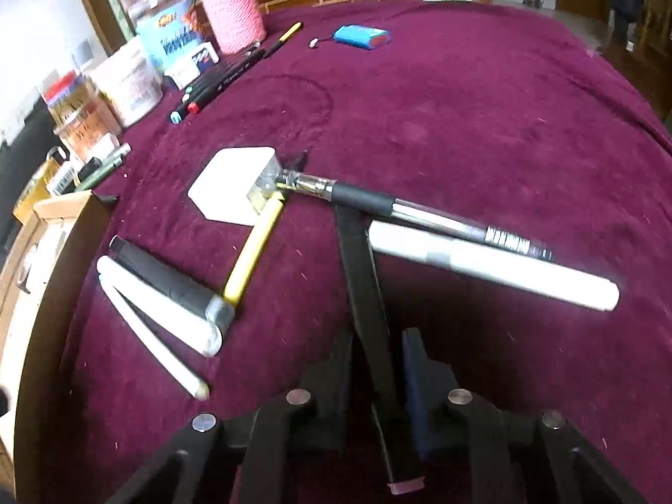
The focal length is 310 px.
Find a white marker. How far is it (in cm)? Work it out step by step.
Pixel: (495, 269)
Edge pixels: (489, 281), (497, 249)
Span in the image = √((497 − 489)² + (281 − 249)²) = 33 px
Physical span ≈ 1.5 cm
Depth = focal length × physical span ÷ span in the image = 310 × 1.5 ÷ 33 = 14.1 cm
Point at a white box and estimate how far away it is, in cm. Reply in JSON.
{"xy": [232, 183], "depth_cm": 16.6}
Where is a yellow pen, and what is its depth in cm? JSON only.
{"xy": [255, 249], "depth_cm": 16.0}
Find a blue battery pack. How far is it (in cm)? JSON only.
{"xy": [361, 37], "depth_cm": 29.8}
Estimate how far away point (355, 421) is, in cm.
11.5
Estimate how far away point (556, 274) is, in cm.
12.7
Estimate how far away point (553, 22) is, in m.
0.36
